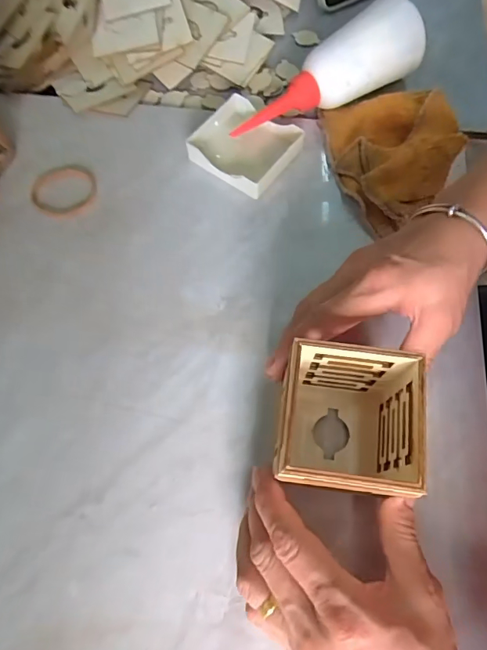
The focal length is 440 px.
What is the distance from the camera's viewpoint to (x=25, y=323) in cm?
32.1

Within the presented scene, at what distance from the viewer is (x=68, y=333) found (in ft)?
1.049

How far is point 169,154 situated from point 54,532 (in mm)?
309

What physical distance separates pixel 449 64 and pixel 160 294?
0.353m

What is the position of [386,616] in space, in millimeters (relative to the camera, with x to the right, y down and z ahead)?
(64, 130, 198)

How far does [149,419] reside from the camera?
296mm

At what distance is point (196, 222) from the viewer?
0.360 meters

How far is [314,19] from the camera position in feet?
1.532

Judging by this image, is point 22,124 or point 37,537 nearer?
point 37,537

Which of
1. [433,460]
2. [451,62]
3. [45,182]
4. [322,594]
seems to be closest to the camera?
[322,594]

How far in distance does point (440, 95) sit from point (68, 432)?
1.236 feet

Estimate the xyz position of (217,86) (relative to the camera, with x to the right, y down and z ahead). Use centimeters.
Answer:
(-2.5, -23.0, 42.9)

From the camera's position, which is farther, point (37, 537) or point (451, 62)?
point (451, 62)

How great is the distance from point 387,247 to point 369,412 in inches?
4.21

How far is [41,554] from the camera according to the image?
0.878ft

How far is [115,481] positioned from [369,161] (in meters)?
0.310

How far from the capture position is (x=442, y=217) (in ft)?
0.856

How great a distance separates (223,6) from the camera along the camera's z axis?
0.428 meters

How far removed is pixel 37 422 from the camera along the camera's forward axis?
294 millimetres

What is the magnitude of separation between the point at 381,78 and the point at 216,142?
0.508ft

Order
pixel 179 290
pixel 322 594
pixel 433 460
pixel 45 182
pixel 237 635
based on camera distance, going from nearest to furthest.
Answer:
pixel 322 594
pixel 237 635
pixel 433 460
pixel 179 290
pixel 45 182

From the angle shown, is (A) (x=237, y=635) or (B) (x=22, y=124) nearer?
(A) (x=237, y=635)

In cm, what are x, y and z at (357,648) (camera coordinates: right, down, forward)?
(4.9, 14.0, 19.1)
